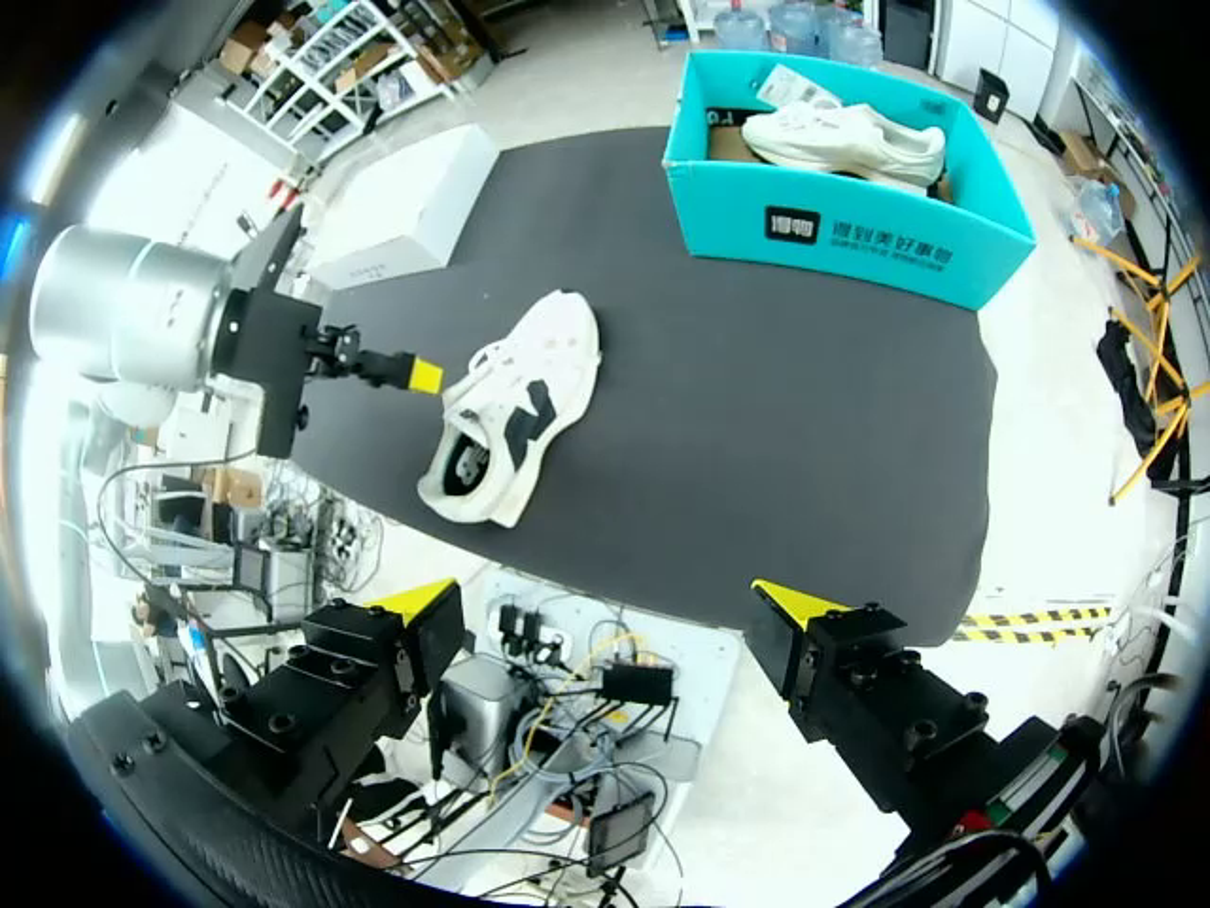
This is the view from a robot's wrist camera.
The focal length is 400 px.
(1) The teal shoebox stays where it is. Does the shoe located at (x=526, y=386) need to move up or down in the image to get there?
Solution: Up
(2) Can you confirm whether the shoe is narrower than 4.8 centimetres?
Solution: No
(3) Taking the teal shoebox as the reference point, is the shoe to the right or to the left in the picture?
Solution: Left
